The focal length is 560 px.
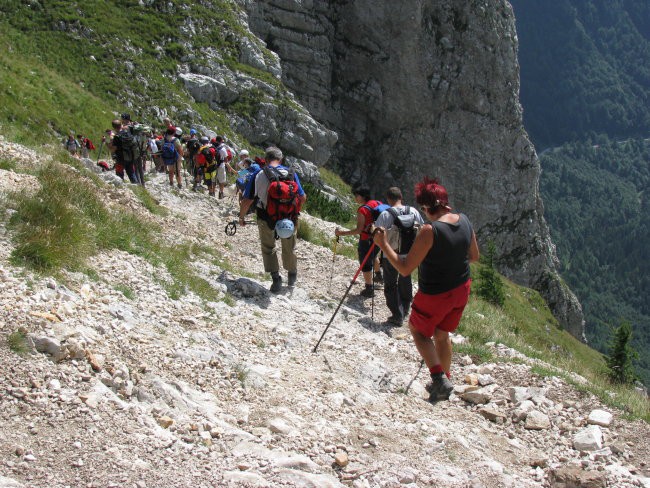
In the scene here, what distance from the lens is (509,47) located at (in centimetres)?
6178

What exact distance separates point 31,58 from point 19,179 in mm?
22300

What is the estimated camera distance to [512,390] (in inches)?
293

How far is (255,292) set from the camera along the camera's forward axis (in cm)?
947

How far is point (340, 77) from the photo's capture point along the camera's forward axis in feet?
197

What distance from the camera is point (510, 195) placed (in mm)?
63094

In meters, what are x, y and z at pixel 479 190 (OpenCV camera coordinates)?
(17.03, -5.90, 61.97)

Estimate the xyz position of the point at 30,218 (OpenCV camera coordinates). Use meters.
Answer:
(-3.76, -0.33, 7.17)

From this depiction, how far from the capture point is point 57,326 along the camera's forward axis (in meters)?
5.46

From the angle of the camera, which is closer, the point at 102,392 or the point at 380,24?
the point at 102,392

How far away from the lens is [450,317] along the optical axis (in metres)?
6.42

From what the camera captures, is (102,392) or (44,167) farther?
(44,167)

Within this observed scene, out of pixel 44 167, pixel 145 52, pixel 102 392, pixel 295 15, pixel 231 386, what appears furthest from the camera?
pixel 295 15

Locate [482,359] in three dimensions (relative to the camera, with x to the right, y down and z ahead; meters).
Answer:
(2.42, 1.78, 8.66)

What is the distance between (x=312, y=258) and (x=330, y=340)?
209 inches

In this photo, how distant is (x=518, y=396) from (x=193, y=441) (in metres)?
4.43

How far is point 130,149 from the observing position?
50.0 ft

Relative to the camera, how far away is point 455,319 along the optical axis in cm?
645

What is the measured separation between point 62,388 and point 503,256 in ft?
203

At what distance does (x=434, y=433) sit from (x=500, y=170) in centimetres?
6068

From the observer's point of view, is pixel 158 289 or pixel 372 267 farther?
pixel 372 267

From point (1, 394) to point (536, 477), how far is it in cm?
491

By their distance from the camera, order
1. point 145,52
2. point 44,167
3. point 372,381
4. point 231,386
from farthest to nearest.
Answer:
point 145,52
point 44,167
point 372,381
point 231,386
